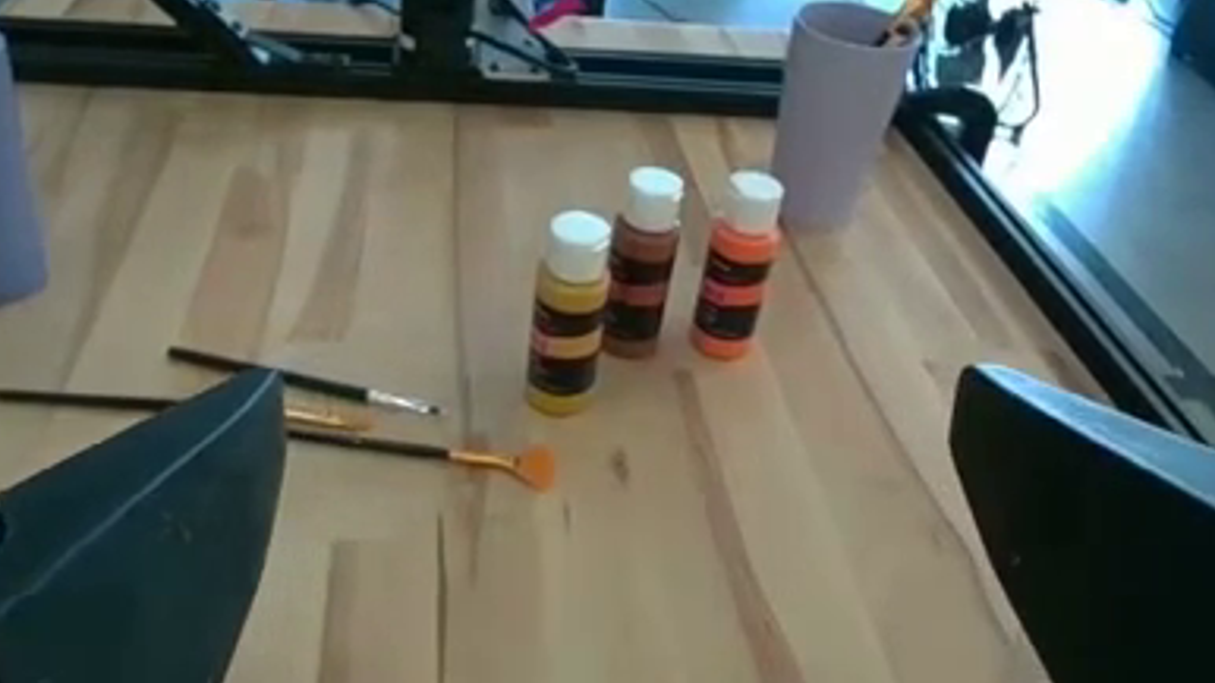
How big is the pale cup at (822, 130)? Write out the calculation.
Real size: about 14.9 cm
Opposite edges: (790, 228), (865, 5)
Size in pixels = sqrt((865 - 790)^2 + (228 - 5)^2) = 235 px
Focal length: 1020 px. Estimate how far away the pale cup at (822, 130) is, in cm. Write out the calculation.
Depth = focal length * real size / size in pixels = 1020 * 14.9 / 235 = 64.7 cm
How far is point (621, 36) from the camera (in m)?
0.889
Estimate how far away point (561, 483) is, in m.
0.460
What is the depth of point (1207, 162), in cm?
276.6
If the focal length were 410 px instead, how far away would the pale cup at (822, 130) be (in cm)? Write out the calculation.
Depth = focal length * real size / size in pixels = 410 * 14.9 / 235 = 26.0 cm
